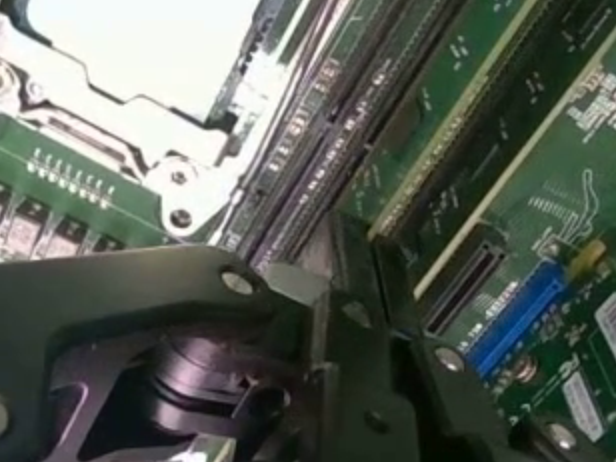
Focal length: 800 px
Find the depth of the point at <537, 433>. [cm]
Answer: Around 12.0 cm
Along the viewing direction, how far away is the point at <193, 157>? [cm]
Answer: Around 18.5 cm
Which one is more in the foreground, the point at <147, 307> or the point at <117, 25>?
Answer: The point at <147, 307>
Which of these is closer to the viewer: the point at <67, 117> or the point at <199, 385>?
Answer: The point at <199, 385>
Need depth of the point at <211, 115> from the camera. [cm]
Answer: Around 18.1 cm
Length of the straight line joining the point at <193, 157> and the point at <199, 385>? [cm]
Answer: Around 8.3 cm
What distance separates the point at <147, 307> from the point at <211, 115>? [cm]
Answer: Around 8.8 cm
